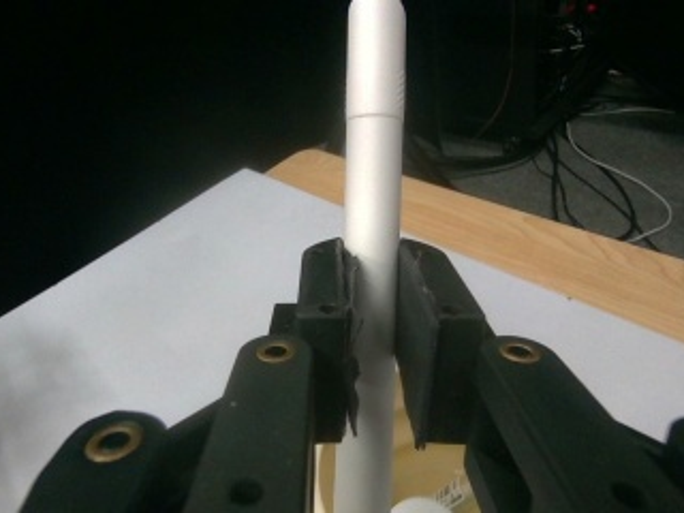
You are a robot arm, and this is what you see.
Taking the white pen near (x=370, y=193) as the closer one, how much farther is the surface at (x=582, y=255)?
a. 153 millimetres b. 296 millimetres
b
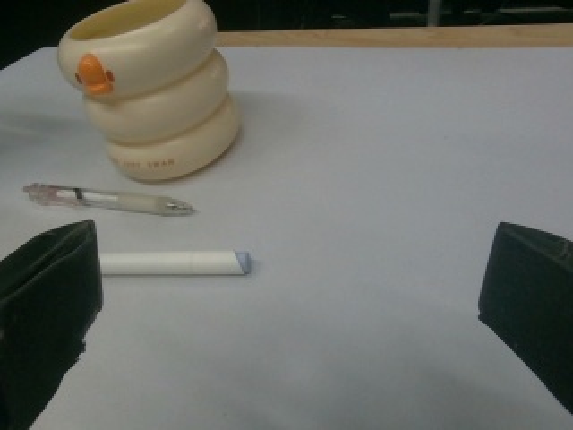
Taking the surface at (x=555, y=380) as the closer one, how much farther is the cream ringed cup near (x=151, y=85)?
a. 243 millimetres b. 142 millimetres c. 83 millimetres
b
